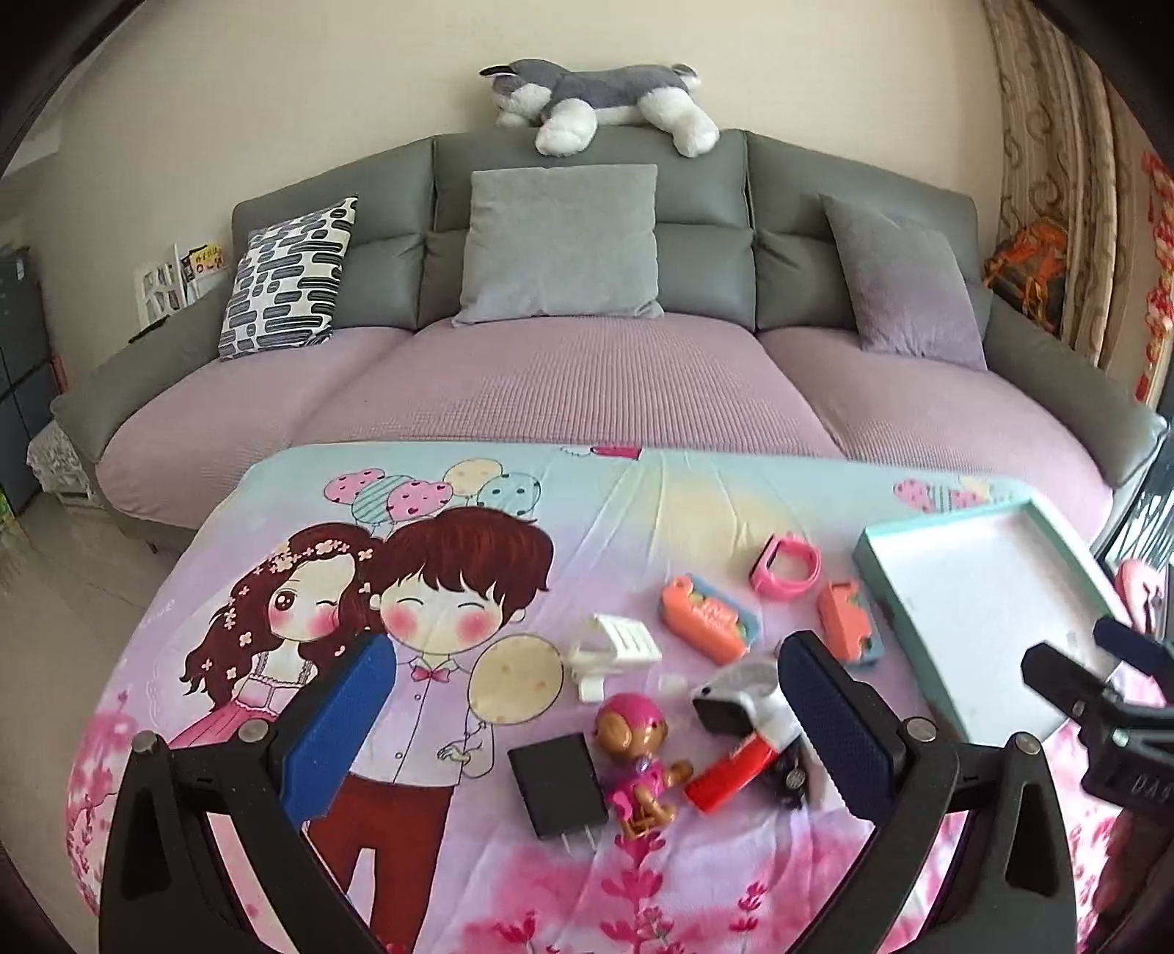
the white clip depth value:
23.0 cm
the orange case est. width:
4.2 cm
